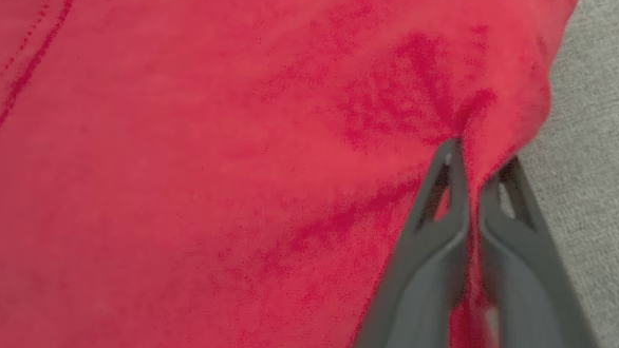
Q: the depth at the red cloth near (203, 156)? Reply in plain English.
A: It's 16.1 centimetres away.
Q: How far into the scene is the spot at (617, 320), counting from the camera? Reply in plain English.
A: Estimated at 12.3 centimetres.
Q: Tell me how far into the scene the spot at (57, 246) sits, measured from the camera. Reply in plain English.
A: I'd say 16.6 centimetres.
